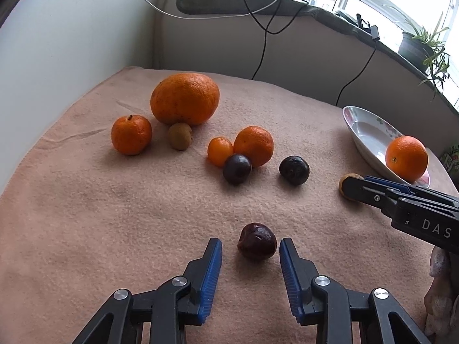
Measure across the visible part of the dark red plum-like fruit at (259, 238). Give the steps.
Actual size ≈ 2.3 cm
Edge pixels: (249, 259), (266, 226)
Size in the image = √((266 − 249)² + (259 − 226)²) = 37 px
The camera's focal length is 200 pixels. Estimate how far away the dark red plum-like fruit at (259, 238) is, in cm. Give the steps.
Distance from the camera = focal length × actual size ÷ size in the image = 200 × 2.3 ÷ 37 = 12.4 cm
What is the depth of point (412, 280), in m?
0.136
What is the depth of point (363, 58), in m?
0.369
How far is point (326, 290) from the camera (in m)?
0.069
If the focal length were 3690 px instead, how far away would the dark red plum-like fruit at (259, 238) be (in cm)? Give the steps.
Distance from the camera = focal length × actual size ÷ size in the image = 3690 × 2.3 ÷ 37 = 229.4 cm
